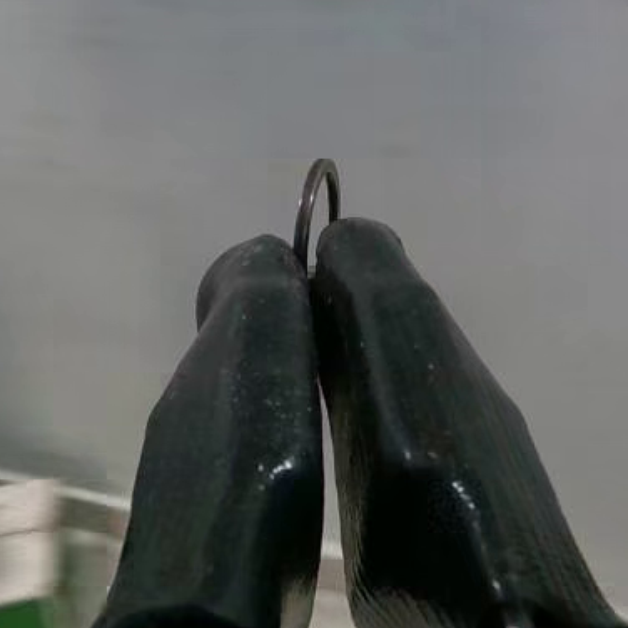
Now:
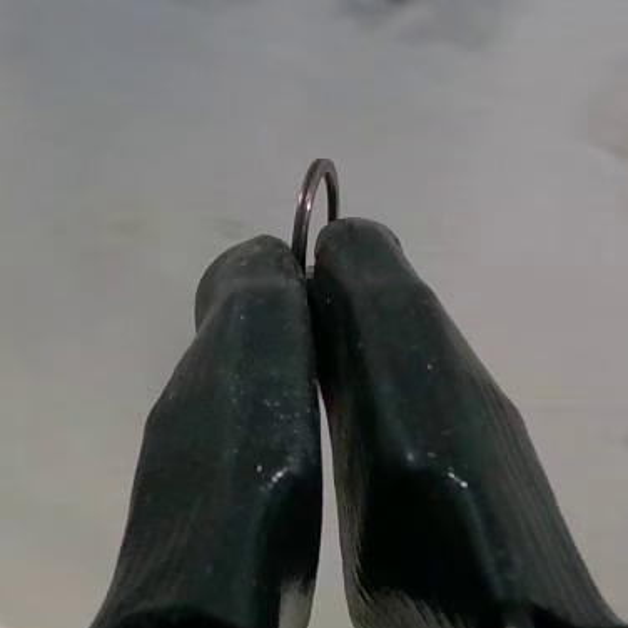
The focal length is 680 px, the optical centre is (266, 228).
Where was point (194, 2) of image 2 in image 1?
[325, 2]
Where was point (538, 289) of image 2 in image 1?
[603, 118]
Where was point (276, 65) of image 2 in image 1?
[388, 26]
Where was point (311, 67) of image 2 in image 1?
[412, 19]
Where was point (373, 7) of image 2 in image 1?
out of view
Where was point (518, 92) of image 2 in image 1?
out of view
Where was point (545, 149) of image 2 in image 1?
[580, 23]
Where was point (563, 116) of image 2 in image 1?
out of view
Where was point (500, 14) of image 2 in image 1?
out of view
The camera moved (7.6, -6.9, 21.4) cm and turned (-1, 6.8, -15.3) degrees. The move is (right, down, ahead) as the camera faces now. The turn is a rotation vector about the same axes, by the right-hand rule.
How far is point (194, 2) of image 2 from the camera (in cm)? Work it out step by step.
Match in image 1: (325, 2)
Lens distortion: small
With the camera's turn undone = (325, 2) rotated by (1, -6.8, 15.3) degrees = (304, 4)
Shift in x = 304 - 194 = 110 px
Pixels from centre = 304 - 266 = 38 px
Depth = (focal length * move right - pixels from centre * move ahead) / shift = (680 * 7.6 - 38 * 21.4) / 110 = (5168 - 813.2) / 110 = 4354.8 / 110 = 39.6 cm
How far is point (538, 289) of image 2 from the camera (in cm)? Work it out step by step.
Match in image 1: (603, 118)
Lens distortion: small
With the camera's turn undone = (603, 118) rotated by (1, -6.8, 15.3) degrees = (526, 190)
Shift in y = 190 - 289 = -99 px
Pixels from centre = 190 - 228 = -38 px
Depth = (focal length * move down - pixels from centre * move ahead) / shift = (680 * (-6.9) - (-38) * 21.4) / (-99) = (-4692 - (-813.2)) / (-99) = -3878.8 / (-99) = 39.2 cm
